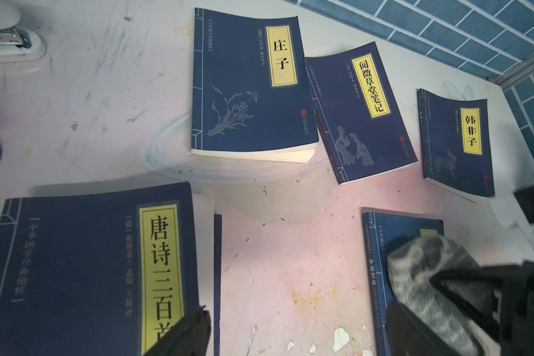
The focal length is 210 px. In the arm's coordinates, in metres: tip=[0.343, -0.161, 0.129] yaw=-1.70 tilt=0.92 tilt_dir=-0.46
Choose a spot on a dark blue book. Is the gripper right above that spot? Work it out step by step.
Dark blue book: at (455, 139)
Spot straight below the gripper: (247, 292)
Error right in the image ≈ 0.346 m
Error up in the image ≈ 0.226 m
Image right, in the arm's axes = (cos(yaw), sin(yaw)) = (cos(-1.70), sin(-1.70)) = (-0.129, -0.992)
Image up, in the arm's axes = (-sin(yaw), cos(yaw)) = (0.992, -0.129)
Move = error right × image right + error up × image up = 0.346 × (-0.129, -0.992) + 0.226 × (0.992, -0.129) = (0.180, -0.372) m
Goal = tip + move = (0.343, -0.161) + (0.180, -0.372) = (0.523, -0.533) m
Distance to move = √(0.180² + (-0.372)²) = 0.413 m
Lined up (within 0.02 m)? 0.413 ≥ 0.02, so no
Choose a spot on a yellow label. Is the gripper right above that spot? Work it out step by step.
Yellow label: at (159, 234)
Spot straight below the gripper: (247, 292)
Error right in the image ≈ -0.071 m
Error up in the image ≈ 0.037 m
Image right, in the arm's axes = (cos(yaw), sin(yaw)) = (cos(-1.70), sin(-1.70)) = (-0.129, -0.992)
Image up, in the arm's axes = (-sin(yaw), cos(yaw)) = (0.992, -0.129)
Move = error right × image right + error up × image up = -0.071 × (-0.129, -0.992) + 0.037 × (0.992, -0.129) = (0.046, 0.066) m
Goal = tip + move = (0.343, -0.161) + (0.046, 0.066) = (0.389, -0.095) m
Distance to move = √(0.046² + 0.066²) = 0.080 m
Lined up (within 0.02 m)? 0.080 ≥ 0.02, so no
